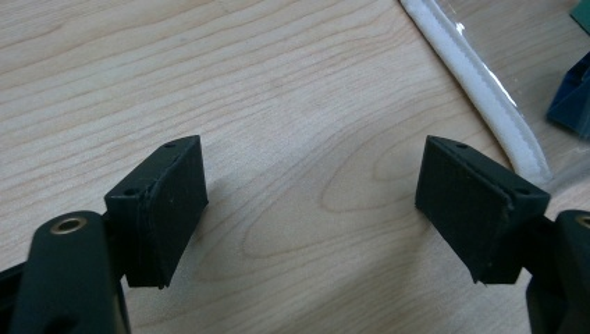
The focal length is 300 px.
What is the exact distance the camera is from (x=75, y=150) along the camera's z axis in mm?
110

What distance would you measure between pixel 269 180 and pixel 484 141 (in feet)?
0.277

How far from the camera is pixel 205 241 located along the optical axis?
99 mm

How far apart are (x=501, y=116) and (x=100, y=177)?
148 mm

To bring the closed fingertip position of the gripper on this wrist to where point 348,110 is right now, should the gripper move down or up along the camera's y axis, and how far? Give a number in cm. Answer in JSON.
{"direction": "up", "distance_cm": 1.8}

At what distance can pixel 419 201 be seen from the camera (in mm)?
101

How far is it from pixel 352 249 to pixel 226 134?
0.203 ft

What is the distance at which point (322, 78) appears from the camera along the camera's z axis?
0.126 m

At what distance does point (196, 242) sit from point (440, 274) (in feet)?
0.260

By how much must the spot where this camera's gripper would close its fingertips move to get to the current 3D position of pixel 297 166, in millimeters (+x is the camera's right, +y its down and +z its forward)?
(-4, 4, 2)

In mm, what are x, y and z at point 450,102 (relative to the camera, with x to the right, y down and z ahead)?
(63, -27, 123)

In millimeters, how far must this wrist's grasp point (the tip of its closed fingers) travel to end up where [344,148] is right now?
15

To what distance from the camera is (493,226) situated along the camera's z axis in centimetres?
6.6

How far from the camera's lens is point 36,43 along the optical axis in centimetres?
13.0

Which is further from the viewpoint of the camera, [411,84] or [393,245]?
[411,84]

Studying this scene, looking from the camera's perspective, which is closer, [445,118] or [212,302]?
[212,302]

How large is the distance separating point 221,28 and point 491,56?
0.398 ft

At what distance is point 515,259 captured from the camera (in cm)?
6.7

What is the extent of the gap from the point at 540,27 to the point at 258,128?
0.142m

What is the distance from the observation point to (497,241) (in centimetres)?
6.5

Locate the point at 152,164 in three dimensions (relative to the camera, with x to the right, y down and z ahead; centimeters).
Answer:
(-3.4, -0.1, 7.2)

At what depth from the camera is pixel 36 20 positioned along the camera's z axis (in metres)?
0.135

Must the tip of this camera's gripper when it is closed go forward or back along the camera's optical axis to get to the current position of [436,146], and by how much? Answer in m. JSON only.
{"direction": "back", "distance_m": 0.022}

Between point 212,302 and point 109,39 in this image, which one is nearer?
point 212,302

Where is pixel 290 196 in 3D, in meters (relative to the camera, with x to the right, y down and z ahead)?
(-0.002, 0.010, 0.106)
